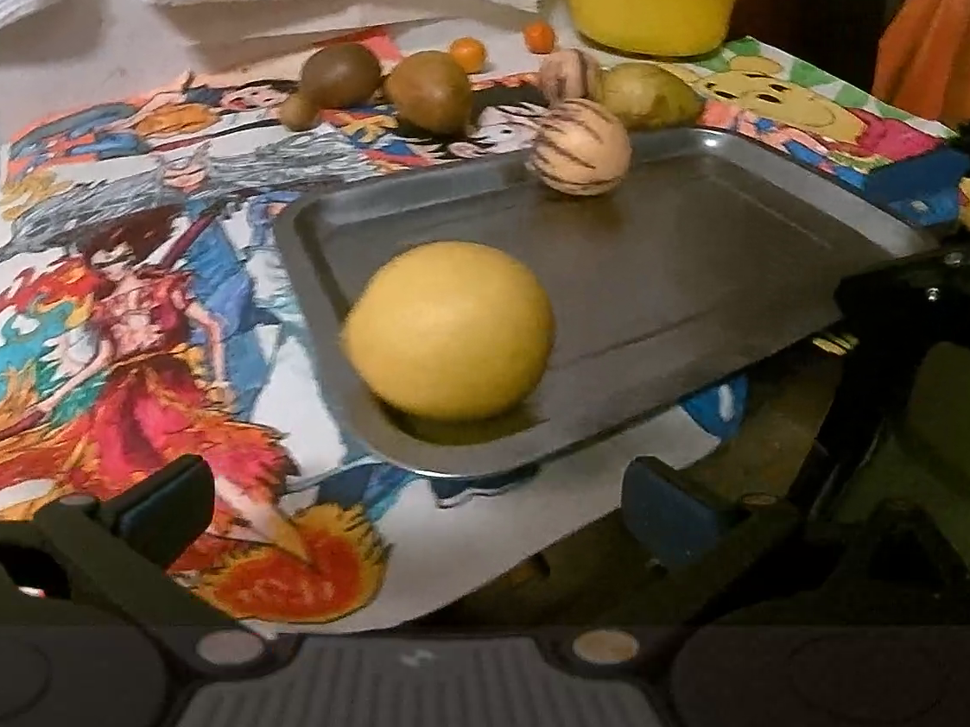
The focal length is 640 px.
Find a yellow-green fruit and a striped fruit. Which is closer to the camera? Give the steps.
Yellow-green fruit: pixel (447, 332), depth ≈ 17.8 cm
Striped fruit: pixel (582, 153), depth ≈ 31.7 cm
Depths: 17.8 < 31.7
Closer to the camera: yellow-green fruit
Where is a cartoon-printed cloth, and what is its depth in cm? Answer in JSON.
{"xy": [126, 320], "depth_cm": 26.7}
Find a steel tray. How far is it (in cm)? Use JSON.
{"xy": [712, 262], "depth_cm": 28.7}
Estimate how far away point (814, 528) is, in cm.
8.5
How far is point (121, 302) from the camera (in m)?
0.274
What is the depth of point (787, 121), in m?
0.463
